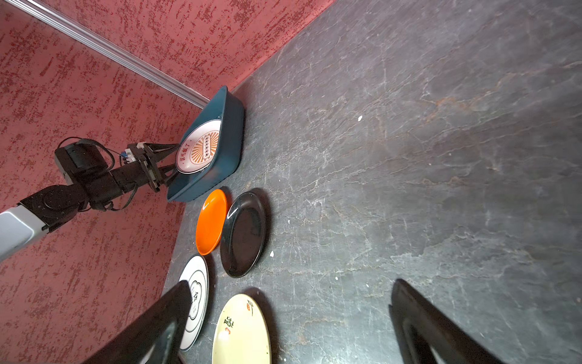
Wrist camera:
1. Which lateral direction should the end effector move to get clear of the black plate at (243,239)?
Right.
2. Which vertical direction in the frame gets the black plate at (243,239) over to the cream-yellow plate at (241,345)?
Down.
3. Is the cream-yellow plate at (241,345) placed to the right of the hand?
No.
